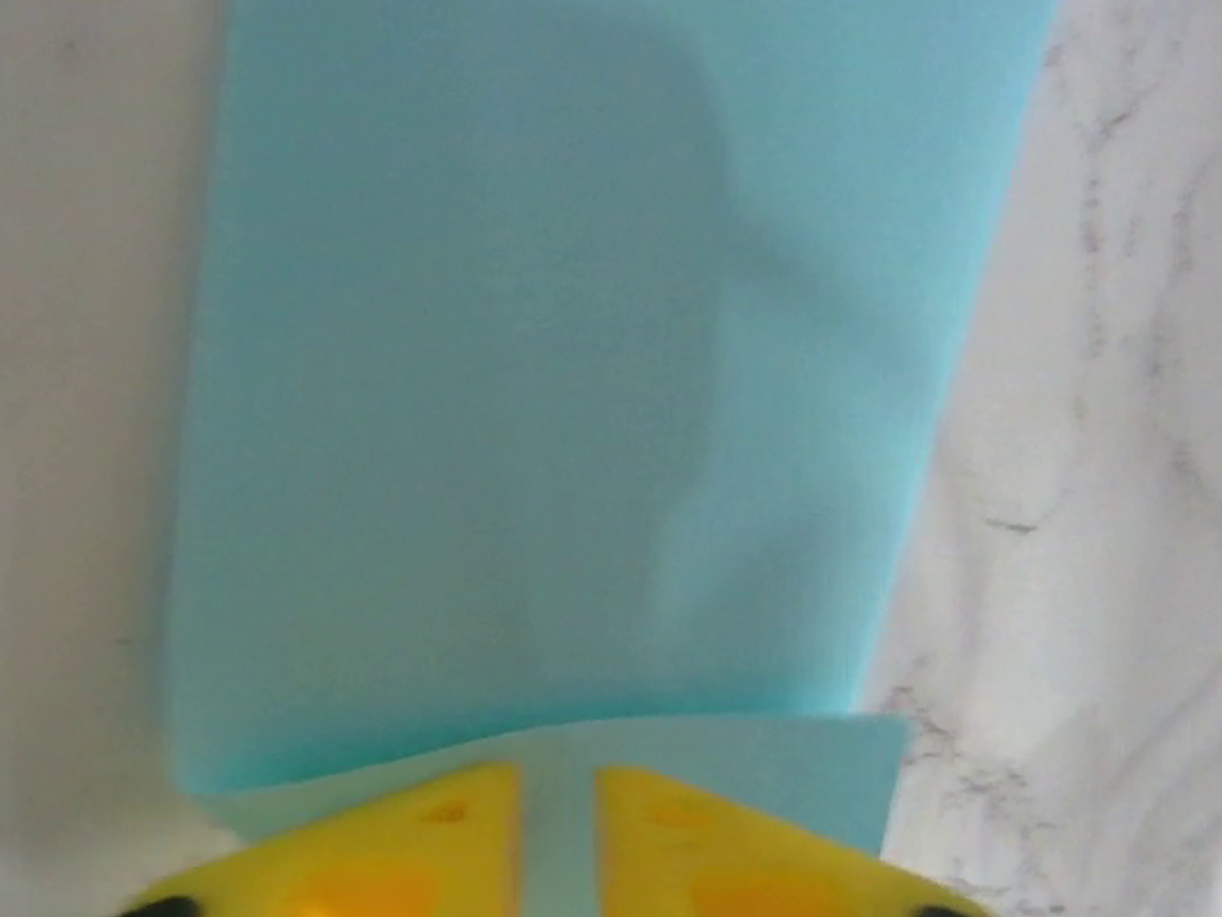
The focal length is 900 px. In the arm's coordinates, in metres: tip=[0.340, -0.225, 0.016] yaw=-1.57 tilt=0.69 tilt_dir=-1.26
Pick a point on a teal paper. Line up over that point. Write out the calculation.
Teal paper: at (585, 296)
Spot straight below the gripper: (531, 790)
Gap right in the image ≈ 0.006 m
Gap up in the image ≈ 0.052 m
Image right, in the arm's axes = (cos(yaw), sin(yaw)) = (cos(-1.57), sin(-1.57)) = (0.001, -1.000)
Image up, in the arm's axes = (-sin(yaw), cos(yaw)) = (1.000, 0.001)
Move = gap right × image right + gap up × image up = 0.006 × (0.001, -1.000) + 0.052 × (1.000, 0.001) = (0.052, -0.006) m
Goal = tip + move = (0.340, -0.225) + (0.052, -0.006) = (0.392, -0.231) m
Length of the move = √(0.052² + (-0.006)²) = 0.052 m
Lined up to begin with (within 0.02 m)? 0.052 ≥ 0.02, so no
